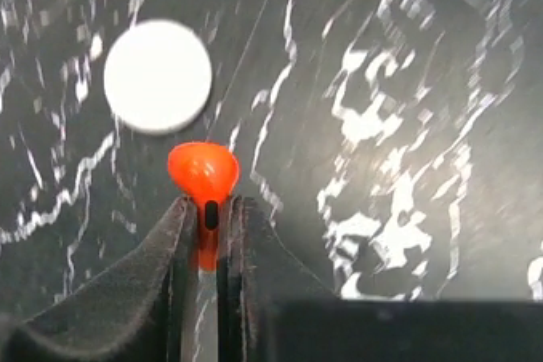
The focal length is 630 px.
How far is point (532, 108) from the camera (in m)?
0.27
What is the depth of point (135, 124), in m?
0.28
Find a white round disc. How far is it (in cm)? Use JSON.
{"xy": [157, 72], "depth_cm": 28.6}
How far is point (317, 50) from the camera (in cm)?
29.1
